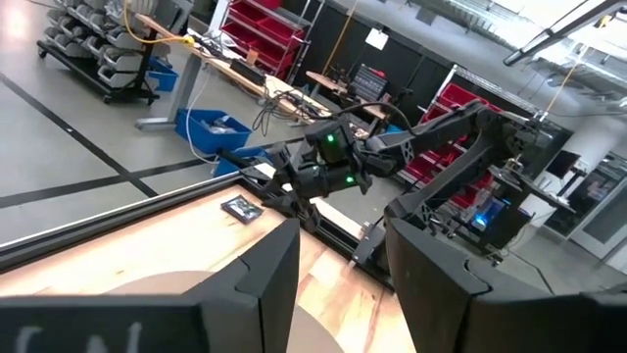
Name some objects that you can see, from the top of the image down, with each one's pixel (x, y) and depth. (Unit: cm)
metal shelving unit: [301, 28], 432.5 cm
red storage bin: [279, 31], 431.8 cm
black wheeled rack: [94, 44], 253.9 cm
red storage bin: [270, 56], 439.6 cm
blue plastic bin: [167, 77], 318.4 cm
wooden desk: [319, 79], 407.0 cm
wooden desk: [273, 86], 224.2 cm
blue plastic bin: [207, 142], 254.5 cm
blue plastic bin: [224, 167], 232.0 cm
wooden desk: [361, 316], 53.7 cm

